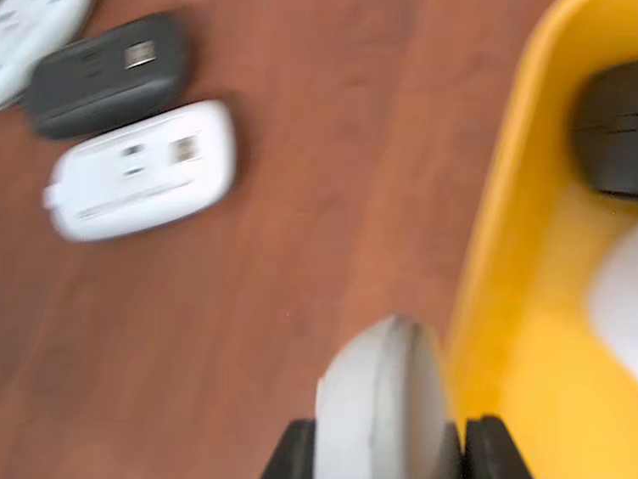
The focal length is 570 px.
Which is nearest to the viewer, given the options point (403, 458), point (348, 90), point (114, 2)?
point (403, 458)

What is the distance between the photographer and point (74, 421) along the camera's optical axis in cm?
34.5

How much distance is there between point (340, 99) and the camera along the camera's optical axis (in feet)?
0.992

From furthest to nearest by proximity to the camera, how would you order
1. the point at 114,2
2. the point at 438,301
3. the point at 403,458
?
the point at 114,2
the point at 438,301
the point at 403,458

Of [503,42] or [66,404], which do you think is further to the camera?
[66,404]

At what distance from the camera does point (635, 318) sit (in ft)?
0.689

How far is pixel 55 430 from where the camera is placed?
0.349 meters

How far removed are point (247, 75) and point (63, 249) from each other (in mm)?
145

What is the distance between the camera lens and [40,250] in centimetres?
37.3

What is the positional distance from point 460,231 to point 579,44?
0.316ft

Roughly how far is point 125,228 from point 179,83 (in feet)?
0.261

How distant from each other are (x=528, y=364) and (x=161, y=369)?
187mm

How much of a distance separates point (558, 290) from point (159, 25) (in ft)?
0.850

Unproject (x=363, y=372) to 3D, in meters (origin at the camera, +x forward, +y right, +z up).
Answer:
(0.083, 0.007, -0.016)

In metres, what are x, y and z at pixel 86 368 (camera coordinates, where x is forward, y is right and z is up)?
(0.346, -0.122, -0.060)

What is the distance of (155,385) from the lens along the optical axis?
326 mm

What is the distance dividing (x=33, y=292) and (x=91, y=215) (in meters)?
0.074

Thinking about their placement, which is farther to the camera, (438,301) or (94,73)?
(94,73)

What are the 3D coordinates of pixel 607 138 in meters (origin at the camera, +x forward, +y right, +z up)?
(0.219, 0.119, 0.039)

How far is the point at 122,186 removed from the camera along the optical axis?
323mm

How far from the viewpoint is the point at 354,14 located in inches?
12.05

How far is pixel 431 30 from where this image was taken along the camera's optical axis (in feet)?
0.937

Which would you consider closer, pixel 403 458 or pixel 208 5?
pixel 403 458
